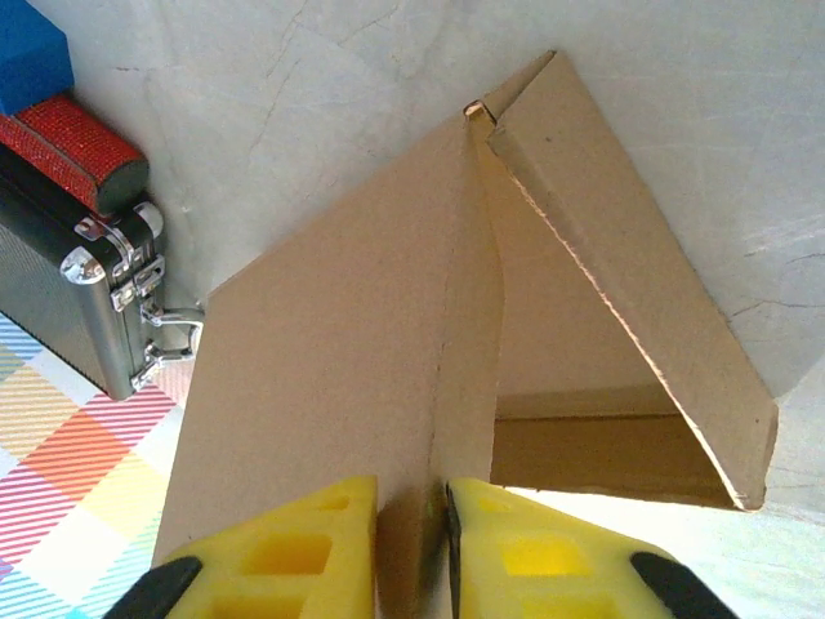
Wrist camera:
Operator: Splitting the photo down the middle, which half would be safe to throw away if the part of the black case seen at (81, 274) is needed, right or left?
Robot: Right.
Operator: Where would the blue block seen at (35, 65) land, bottom or top, once the image is given a quarter-turn clockwise?
Robot: Top.
Operator: Sliding the camera sideways to centre the black case seen at (81, 274), which way should it move, left or right?
Robot: Left.
